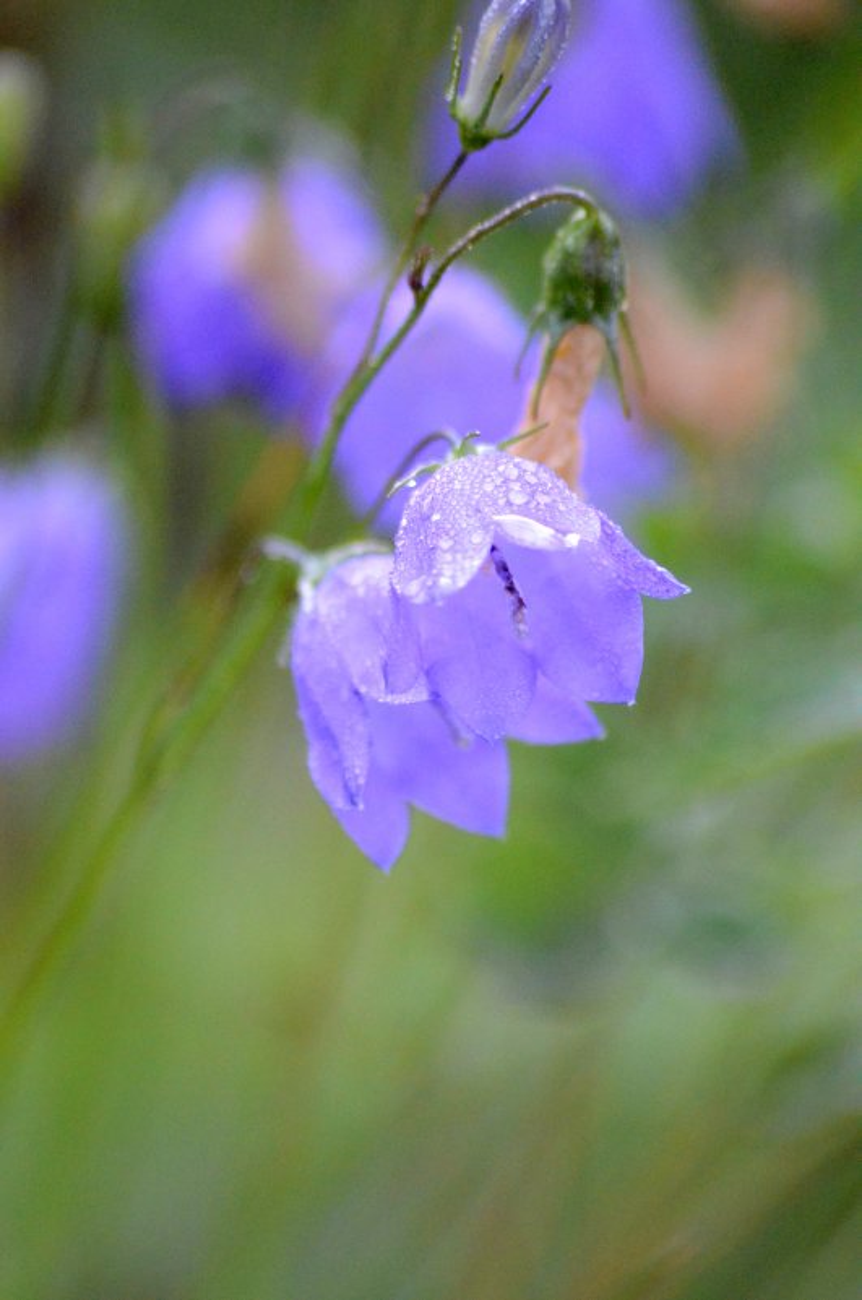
Length of the blurred background flower at (250, 283) in centimetres?
=> 2.2
What's the depth of the blurred background flower at (250, 283) in this frame in centimetres?
=> 19.3
